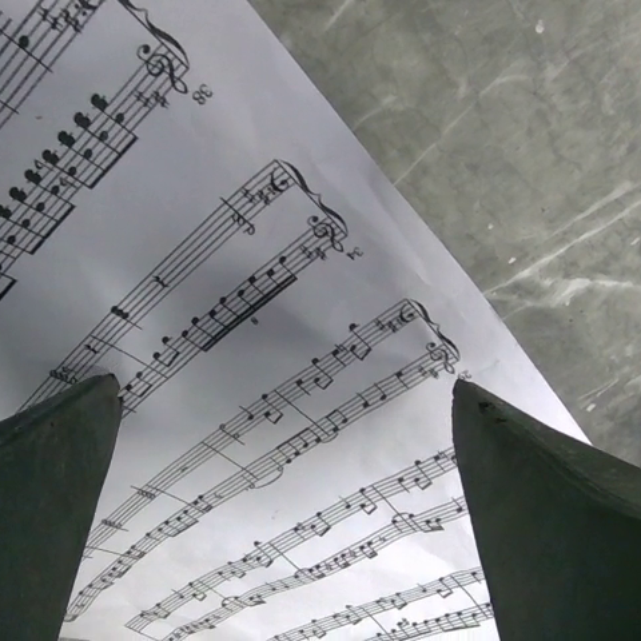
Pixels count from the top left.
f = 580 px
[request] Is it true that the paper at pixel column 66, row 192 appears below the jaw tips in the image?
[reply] No.
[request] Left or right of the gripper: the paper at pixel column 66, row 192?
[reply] For the paper at pixel column 66, row 192, it's left.
